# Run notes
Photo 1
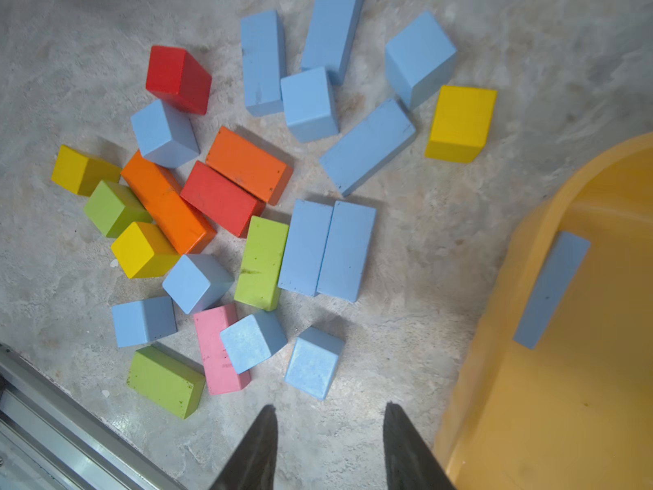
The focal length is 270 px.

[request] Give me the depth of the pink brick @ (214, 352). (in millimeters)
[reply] approximately 209 mm
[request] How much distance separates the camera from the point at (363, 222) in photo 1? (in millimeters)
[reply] approximately 185 mm
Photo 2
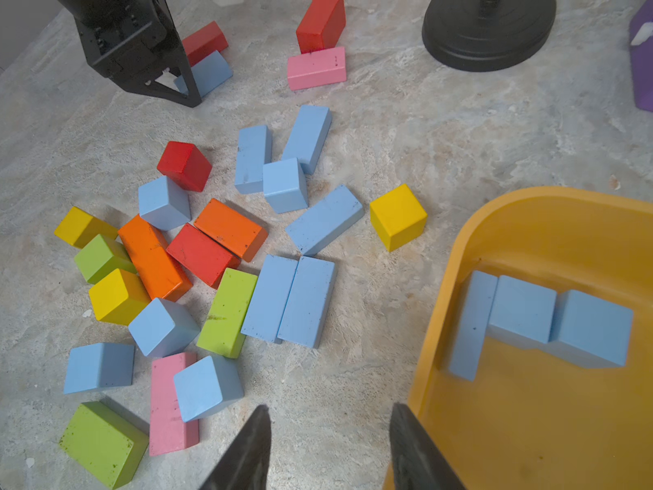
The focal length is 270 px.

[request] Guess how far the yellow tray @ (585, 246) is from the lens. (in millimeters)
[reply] approximately 161 mm
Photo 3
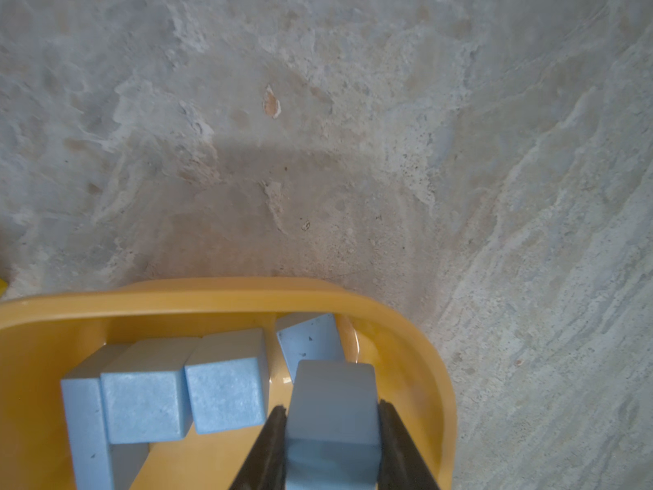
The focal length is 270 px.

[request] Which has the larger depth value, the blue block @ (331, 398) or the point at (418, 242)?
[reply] the point at (418, 242)
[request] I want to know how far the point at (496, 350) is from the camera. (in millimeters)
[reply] approximately 167 mm
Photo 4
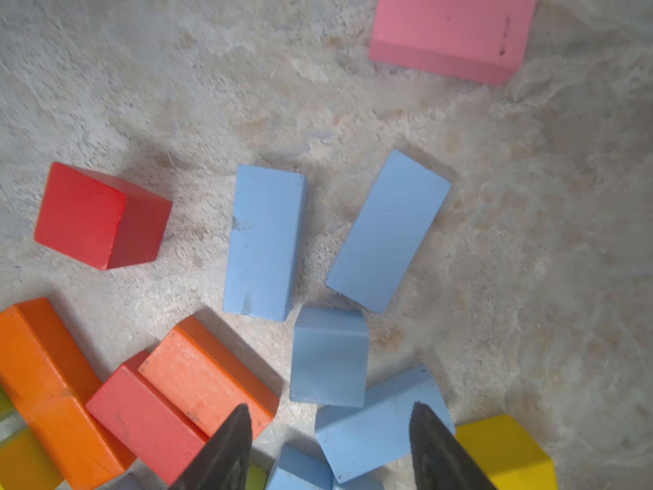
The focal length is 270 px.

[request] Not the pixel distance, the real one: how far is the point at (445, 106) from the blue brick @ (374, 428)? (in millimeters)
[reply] approximately 145 mm
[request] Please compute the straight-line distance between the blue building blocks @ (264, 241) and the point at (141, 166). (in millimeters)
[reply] approximately 74 mm
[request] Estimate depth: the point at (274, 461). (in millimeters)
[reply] approximately 143 mm
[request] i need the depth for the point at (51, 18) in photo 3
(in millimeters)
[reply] approximately 118 mm
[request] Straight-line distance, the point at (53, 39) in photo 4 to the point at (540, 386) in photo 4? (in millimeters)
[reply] approximately 287 mm
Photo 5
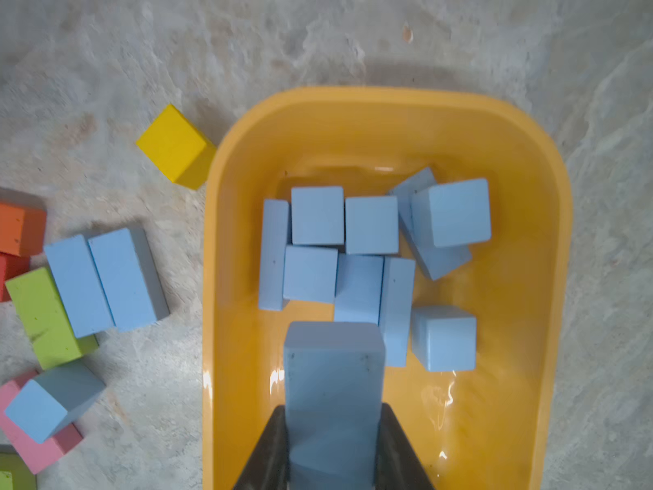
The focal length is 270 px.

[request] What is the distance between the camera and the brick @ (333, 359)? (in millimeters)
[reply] approximately 72 mm
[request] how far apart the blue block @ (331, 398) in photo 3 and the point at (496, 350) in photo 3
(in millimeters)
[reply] approximately 133 mm
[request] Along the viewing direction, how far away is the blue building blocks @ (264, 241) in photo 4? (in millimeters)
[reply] approximately 123 mm
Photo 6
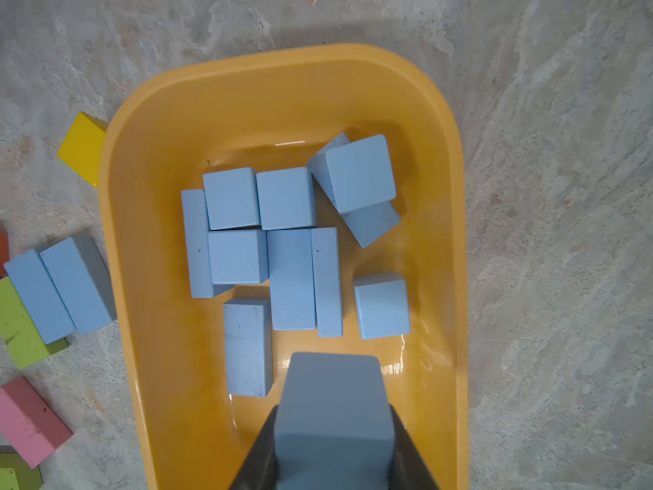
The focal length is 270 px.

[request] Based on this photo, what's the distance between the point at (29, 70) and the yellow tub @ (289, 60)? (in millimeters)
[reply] approximately 213 mm
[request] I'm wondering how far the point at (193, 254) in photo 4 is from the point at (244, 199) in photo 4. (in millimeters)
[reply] approximately 43 mm
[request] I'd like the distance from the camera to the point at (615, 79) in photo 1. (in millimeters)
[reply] approximately 167 mm
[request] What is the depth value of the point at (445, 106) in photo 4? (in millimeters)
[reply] approximately 132 mm
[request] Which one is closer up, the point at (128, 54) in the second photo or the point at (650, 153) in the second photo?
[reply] the point at (650, 153) in the second photo
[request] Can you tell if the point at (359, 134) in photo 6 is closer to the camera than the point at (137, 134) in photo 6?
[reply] no
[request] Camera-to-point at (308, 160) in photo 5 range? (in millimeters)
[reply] approximately 182 mm
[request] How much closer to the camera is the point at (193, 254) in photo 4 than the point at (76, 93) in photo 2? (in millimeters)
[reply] 257 mm
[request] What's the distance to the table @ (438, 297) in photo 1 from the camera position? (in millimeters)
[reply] approximately 185 mm
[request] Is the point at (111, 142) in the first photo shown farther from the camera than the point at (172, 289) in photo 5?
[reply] yes
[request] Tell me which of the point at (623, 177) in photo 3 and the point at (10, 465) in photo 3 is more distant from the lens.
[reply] the point at (623, 177) in photo 3
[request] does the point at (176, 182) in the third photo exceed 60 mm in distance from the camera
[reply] yes
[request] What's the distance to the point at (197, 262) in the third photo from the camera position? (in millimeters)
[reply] approximately 136 mm
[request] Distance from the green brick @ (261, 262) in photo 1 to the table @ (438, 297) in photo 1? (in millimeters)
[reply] approximately 128 mm
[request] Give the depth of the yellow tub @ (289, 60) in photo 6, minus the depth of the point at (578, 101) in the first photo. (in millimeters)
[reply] -52 mm
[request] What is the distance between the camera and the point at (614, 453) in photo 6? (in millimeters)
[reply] approximately 180 mm
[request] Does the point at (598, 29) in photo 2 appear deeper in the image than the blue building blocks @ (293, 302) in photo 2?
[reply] yes
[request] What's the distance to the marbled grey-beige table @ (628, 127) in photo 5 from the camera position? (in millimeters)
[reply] approximately 181 mm
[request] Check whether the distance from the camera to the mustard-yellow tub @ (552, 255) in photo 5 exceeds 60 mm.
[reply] yes
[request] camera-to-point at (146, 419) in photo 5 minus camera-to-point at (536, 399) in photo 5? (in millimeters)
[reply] approximately 75 mm
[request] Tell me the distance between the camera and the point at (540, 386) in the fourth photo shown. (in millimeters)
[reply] approximately 136 mm
